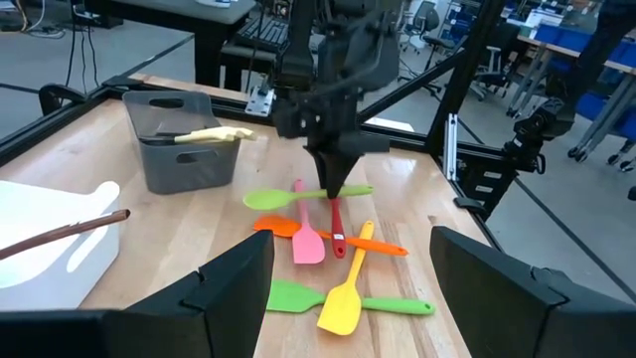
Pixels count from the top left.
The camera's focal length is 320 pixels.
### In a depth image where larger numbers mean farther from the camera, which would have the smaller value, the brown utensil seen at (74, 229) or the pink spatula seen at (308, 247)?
The brown utensil.

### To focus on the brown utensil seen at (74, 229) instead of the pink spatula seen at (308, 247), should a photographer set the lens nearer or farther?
Nearer.

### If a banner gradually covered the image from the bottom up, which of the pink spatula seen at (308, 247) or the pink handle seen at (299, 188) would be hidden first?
The pink spatula.

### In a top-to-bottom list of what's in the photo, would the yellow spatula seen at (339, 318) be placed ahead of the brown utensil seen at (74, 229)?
No.

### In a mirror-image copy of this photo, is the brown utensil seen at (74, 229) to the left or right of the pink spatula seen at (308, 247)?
Right.

